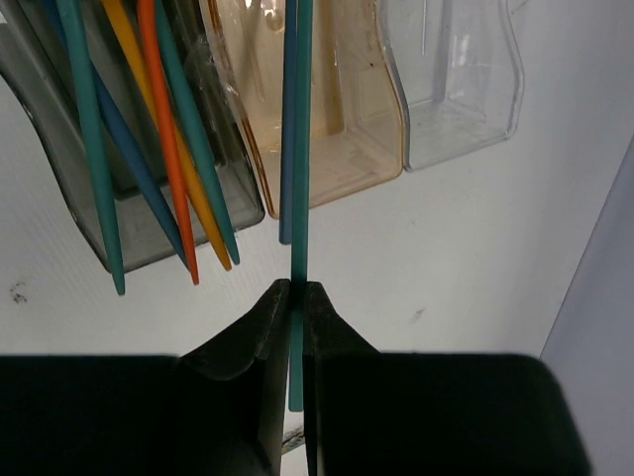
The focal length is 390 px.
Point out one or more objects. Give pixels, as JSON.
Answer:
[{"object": "teal chopstick", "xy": [302, 149]}, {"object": "bluer stick", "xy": [288, 119]}]

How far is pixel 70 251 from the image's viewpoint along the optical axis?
23.3 centimetres

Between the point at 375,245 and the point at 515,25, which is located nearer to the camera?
the point at 515,25

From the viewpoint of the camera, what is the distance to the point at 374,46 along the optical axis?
7.55 inches

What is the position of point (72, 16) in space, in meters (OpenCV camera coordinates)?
(-0.093, -0.088, 0.147)

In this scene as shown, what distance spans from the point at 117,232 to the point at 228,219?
5.0 cm

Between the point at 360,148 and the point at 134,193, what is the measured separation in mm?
139

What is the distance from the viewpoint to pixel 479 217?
0.37 m

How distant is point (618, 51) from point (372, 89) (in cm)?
26.5

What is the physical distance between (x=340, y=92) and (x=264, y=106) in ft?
0.16

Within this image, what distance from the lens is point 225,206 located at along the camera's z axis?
0.18 m

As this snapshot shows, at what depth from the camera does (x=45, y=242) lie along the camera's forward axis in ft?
0.73

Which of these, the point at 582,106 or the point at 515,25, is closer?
the point at 515,25

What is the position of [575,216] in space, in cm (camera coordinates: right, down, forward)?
(30.2, -3.1, 44.2)

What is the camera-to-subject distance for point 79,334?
26.8 centimetres

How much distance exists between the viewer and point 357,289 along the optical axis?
359 mm

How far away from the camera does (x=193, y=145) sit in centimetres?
17.5

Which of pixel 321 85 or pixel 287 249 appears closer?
pixel 321 85
